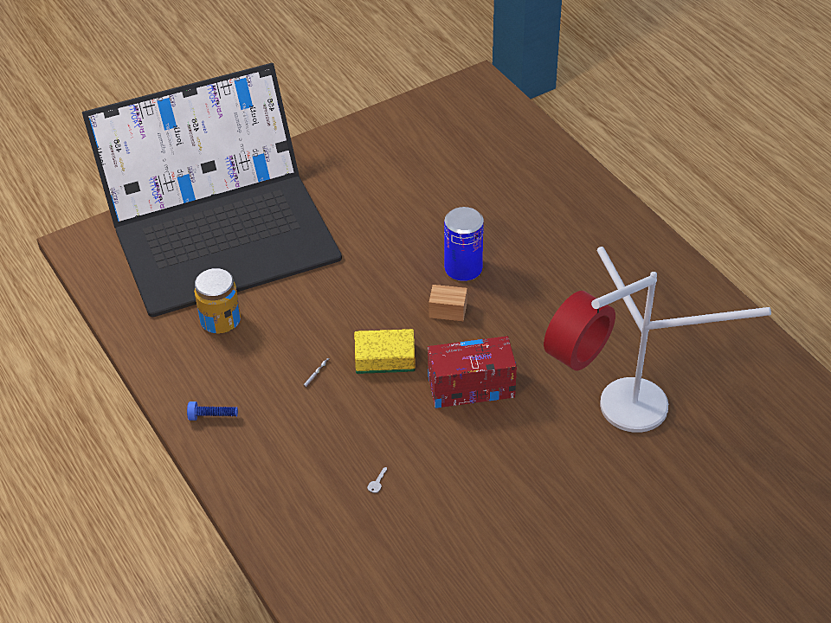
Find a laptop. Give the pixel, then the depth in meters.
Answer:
[207,187], 2.574 meters

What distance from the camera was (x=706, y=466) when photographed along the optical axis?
2.16 meters

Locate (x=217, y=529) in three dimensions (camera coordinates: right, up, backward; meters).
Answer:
(-0.298, -0.328, -2.118)

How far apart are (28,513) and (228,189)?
1.05 metres

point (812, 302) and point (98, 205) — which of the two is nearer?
point (812, 302)

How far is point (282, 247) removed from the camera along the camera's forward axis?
249.5 cm

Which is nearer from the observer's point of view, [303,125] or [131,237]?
[131,237]

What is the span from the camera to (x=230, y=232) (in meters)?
2.52

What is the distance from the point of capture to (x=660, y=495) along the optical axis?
6.981ft

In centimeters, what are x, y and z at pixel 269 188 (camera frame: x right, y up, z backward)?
(-27.1, 22.9, -260.5)

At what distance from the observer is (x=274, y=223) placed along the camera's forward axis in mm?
2538

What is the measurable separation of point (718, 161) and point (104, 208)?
1724mm

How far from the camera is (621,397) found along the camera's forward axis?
2243 mm

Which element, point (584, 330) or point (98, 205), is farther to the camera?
point (98, 205)

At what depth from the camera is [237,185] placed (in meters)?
2.59

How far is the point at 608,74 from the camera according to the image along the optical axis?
4246 millimetres

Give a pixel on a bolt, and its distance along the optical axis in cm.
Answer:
(209, 411), 223.0 cm

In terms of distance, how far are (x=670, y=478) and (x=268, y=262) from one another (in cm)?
80.1

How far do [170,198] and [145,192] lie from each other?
1.79 inches
